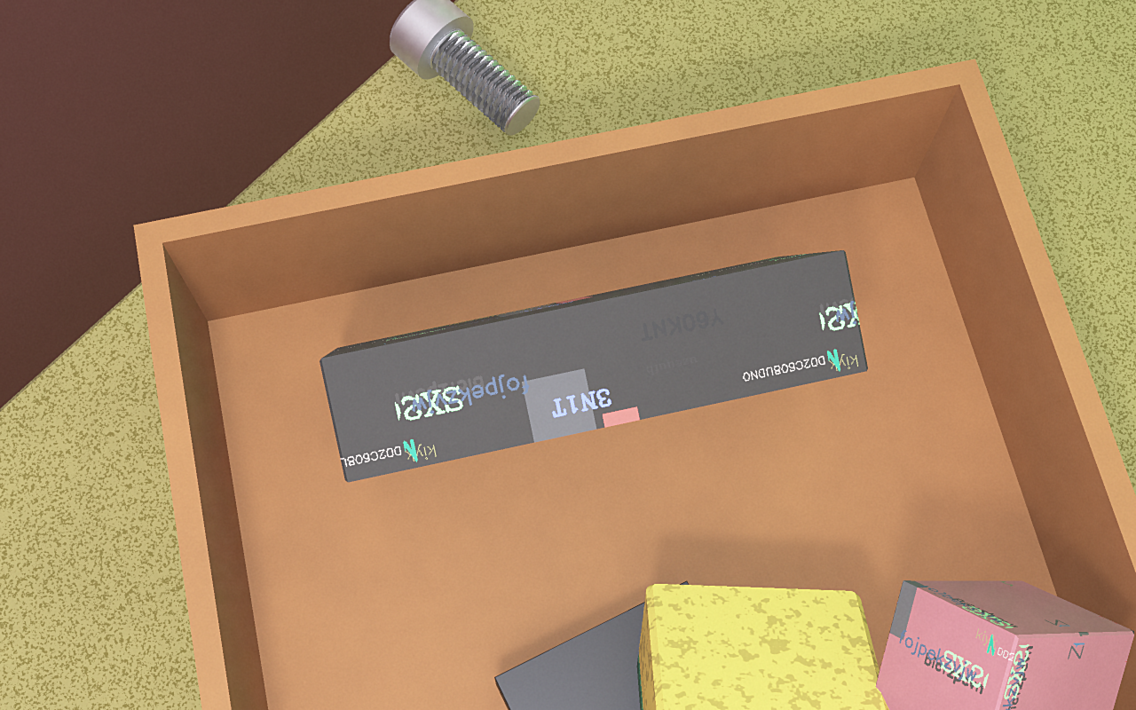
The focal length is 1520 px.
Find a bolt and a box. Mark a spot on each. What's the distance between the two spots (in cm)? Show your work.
Bolt: at (461, 62), depth ≈ 60.0 cm
Box: at (592, 362), depth ≈ 48.0 cm
Gap in the image plane ≈ 12.8 cm
Depth gap = 60.0 − 48.0 = 12.0 cm
Straight-line distance = √(gap in the image plane² + depth gap²) = √(12.8² + 12.0²) = 17.5 cm
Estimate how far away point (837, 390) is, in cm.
57.5
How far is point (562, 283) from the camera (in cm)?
58.9
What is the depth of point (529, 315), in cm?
47.7
